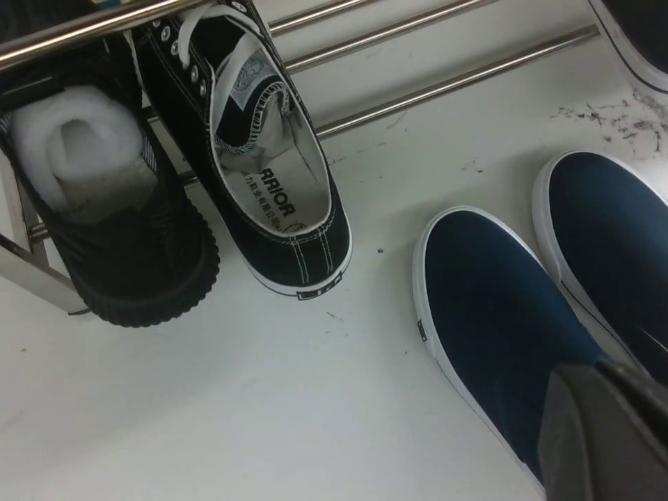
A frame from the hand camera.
Question: Looking at this photo, is pixel (556, 314) farther from the camera than pixel (328, 310)?
Answer: no

Question: Looking at this photo, is pixel (390, 204) farther from the camera than pixel (234, 35)?
Answer: yes

Question: Looking at this photo, is pixel (97, 134) farther from the camera than pixel (91, 444)?
Answer: no

Question: depth from camera for pixel (134, 347)
Give it in metres.
Answer: 0.478 m

Question: Any idea how far pixel (91, 444) is from pixel (134, 347)? Give it in metres.
Answer: 0.073 m

